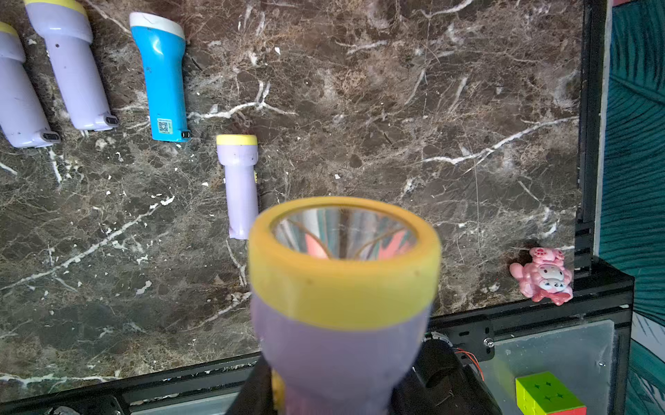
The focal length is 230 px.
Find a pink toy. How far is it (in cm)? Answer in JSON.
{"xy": [543, 277], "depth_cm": 30.6}
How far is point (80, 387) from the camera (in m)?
0.38
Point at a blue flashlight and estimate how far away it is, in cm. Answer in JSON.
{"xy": [158, 33], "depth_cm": 23.7}
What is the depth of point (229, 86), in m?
0.29
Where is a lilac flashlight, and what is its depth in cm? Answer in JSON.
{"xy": [236, 147], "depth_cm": 26.1}
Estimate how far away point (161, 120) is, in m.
0.27
